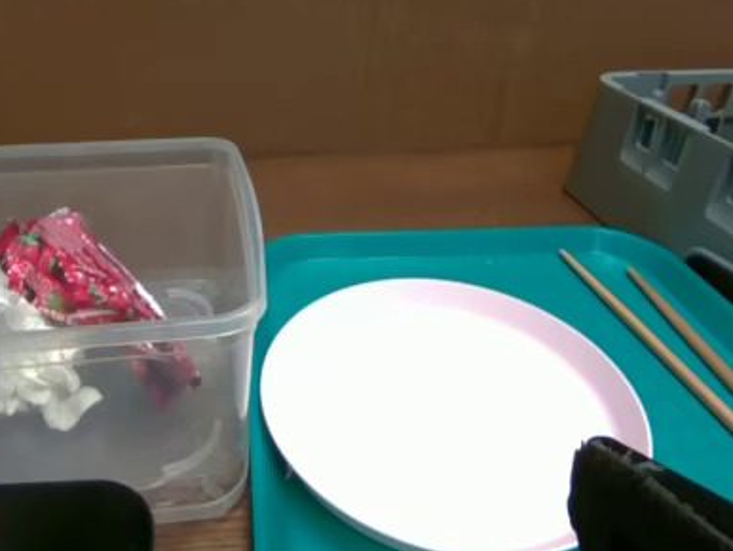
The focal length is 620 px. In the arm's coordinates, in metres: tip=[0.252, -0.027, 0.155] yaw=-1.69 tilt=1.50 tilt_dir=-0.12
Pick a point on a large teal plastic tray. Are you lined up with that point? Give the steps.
Large teal plastic tray: at (312, 548)
Spot straight below the gripper: below the image
Offset right in the image ≈ 0.017 m
Offset up in the image ≈ 0.093 m
Image right, in the arm's axes = (cos(yaw), sin(yaw)) = (cos(-1.69), sin(-1.69)) = (-0.119, -0.993)
Image up, in the arm's axes = (-sin(yaw), cos(yaw)) = (0.993, -0.119)
Move = offset right × image right + offset up × image up = 0.017 × (-0.119, -0.993) + 0.093 × (0.993, -0.119) = (0.090, -0.028) m
Goal = tip + move = (0.252, -0.027) + (0.090, -0.028) = (0.342, -0.055) m
Distance to move = √(0.090² + (-0.028)²) = 0.094 m
Lined up (within 0.02 m)? 0.094 ≥ 0.02, so no
